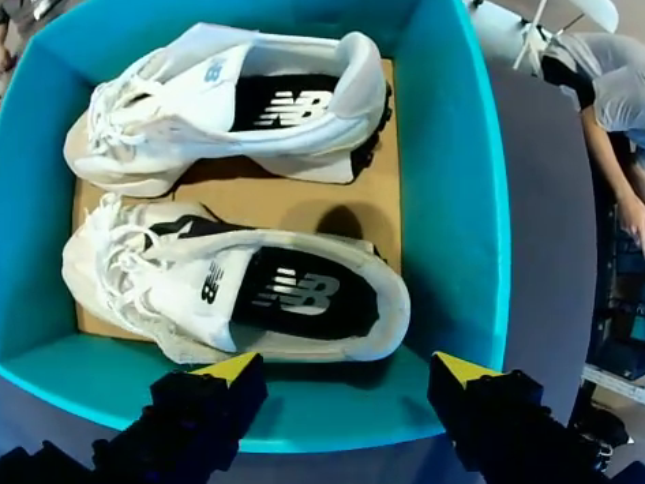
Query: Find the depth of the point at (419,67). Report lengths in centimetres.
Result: About 19 centimetres.
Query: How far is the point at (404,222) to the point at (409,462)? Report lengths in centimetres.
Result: About 27 centimetres.
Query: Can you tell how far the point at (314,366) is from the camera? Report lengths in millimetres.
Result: About 197 millimetres.
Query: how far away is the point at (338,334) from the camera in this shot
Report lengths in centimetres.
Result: About 19 centimetres.
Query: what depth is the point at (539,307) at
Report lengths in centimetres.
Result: About 26 centimetres.
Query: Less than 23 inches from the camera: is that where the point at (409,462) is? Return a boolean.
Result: True
